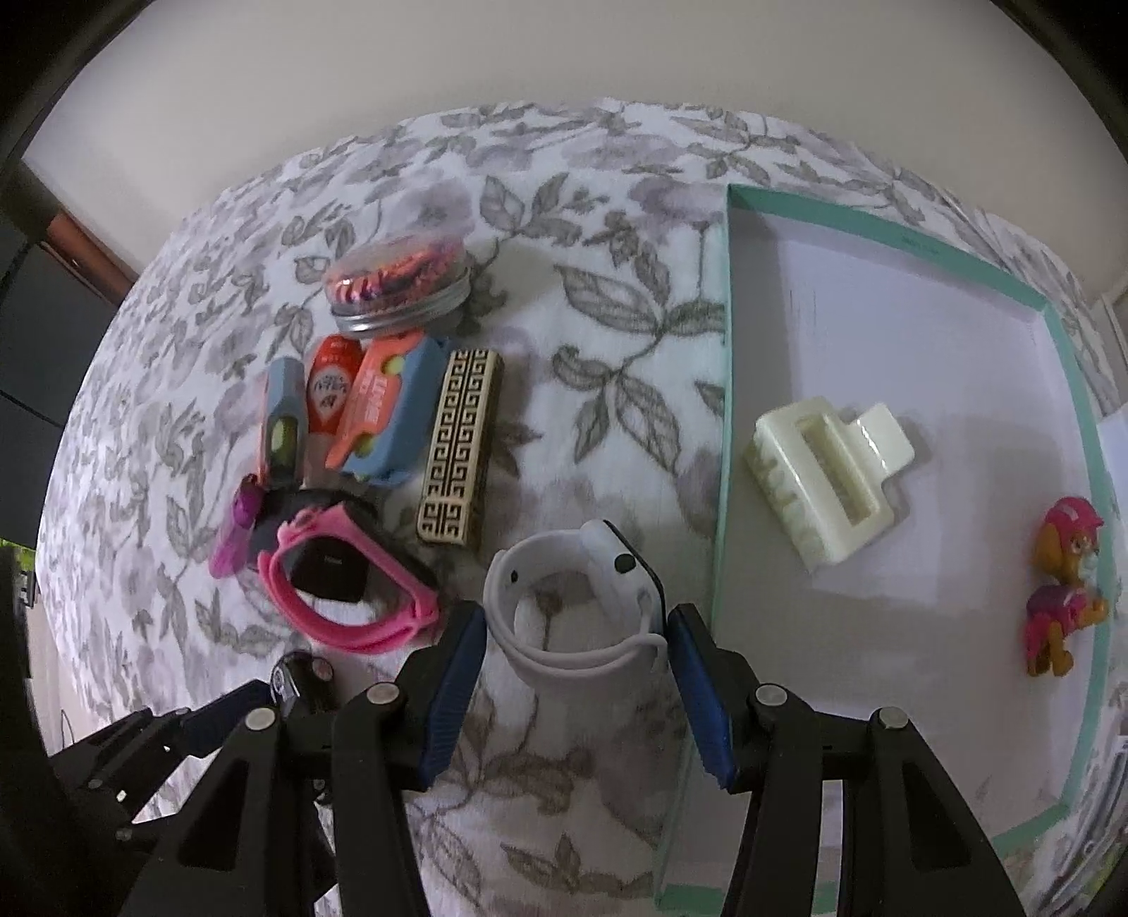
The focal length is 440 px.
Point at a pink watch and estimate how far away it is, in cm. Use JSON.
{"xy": [346, 523], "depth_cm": 12.7}
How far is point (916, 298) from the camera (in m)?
0.154
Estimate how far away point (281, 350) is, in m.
0.209
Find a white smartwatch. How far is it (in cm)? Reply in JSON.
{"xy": [624, 584], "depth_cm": 11.4}
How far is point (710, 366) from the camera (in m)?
0.163
